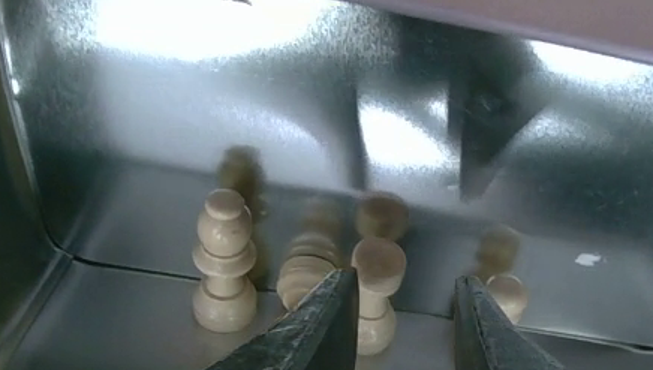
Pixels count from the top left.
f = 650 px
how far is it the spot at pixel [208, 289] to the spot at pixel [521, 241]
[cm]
8.2 cm
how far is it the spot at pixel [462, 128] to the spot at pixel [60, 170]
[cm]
9.7 cm
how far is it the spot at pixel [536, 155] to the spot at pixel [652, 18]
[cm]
6.7 cm
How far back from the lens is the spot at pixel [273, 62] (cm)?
14.2 cm
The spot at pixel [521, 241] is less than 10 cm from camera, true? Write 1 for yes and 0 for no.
0
